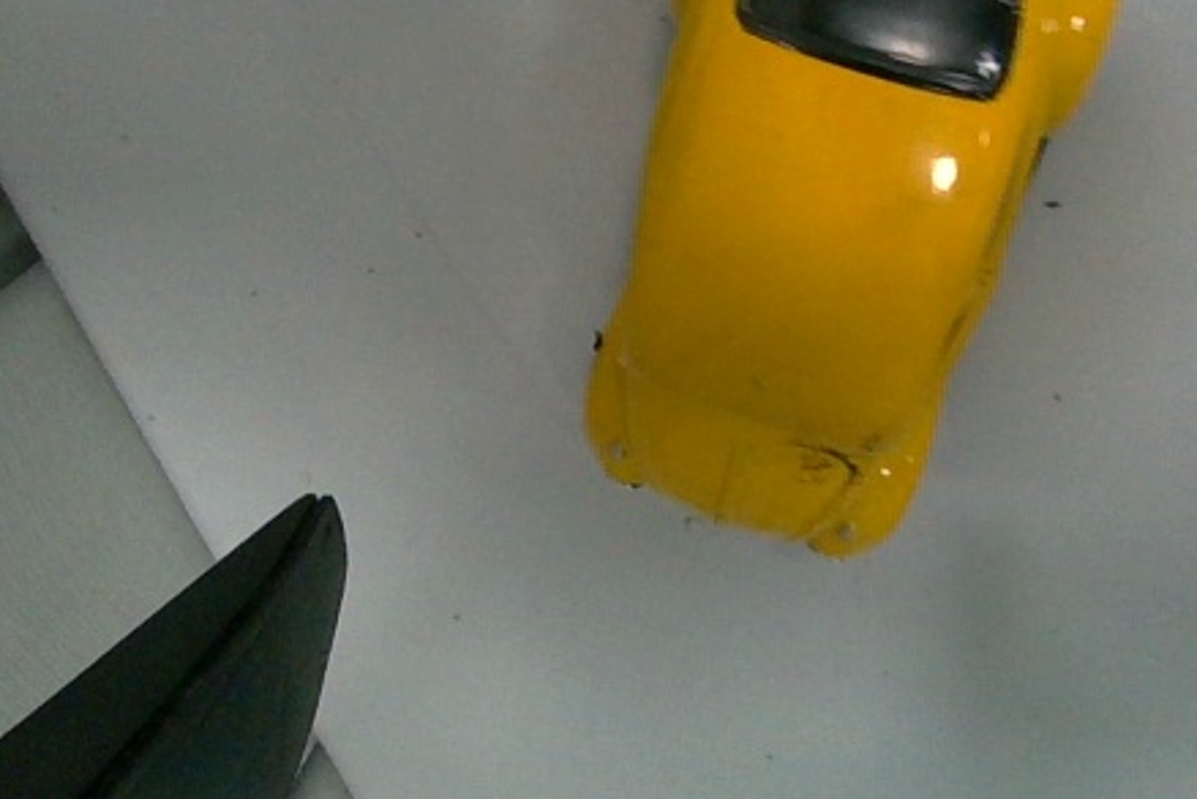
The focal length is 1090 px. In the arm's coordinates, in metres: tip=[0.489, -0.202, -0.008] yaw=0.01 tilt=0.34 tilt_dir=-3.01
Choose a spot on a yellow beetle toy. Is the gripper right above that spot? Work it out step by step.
Yellow beetle toy: at (854, 151)
Spot straight below the gripper: (801, 396)
Offset right in the picture: about 0.002 m
Offset up in the picture: about 0.028 m
Picture right, in the arm's axes = (cos(yaw), sin(yaw)) = (cos(0.01), sin(0.01)) = (1.000, 0.010)
Picture up, in the arm's axes = (-sin(yaw), cos(yaw)) = (-0.010, 1.000)
Move = offset right * picture right + offset up * picture up = 0.002 * (1.000, 0.010) + 0.028 * (-0.010, 1.000) = (0.002, 0.028) m
Target = tip + move = (0.489, -0.202) + (0.002, 0.028) = (0.491, -0.174) m
Length of the move = sqrt(0.002^2 + 0.028^2) = 0.028 m
Lined up (within 0.02 m)? 0.028 >= 0.02, so no
